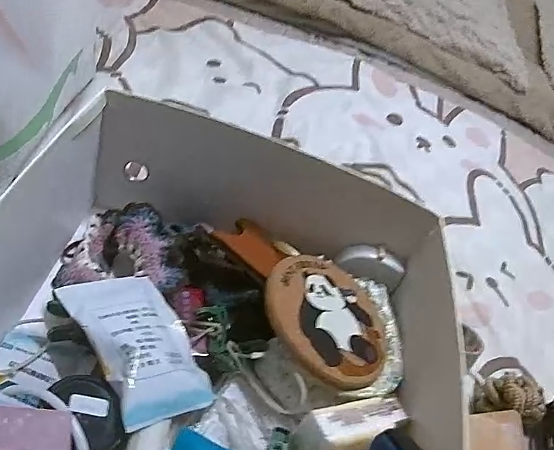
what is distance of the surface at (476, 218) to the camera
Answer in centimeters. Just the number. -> 54.8
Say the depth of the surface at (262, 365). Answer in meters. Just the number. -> 0.283
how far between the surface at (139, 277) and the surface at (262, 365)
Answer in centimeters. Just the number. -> 9.7
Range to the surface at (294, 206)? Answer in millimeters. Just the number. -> 351
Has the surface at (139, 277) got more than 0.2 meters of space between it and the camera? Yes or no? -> yes
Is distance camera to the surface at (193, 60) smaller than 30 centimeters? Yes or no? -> no
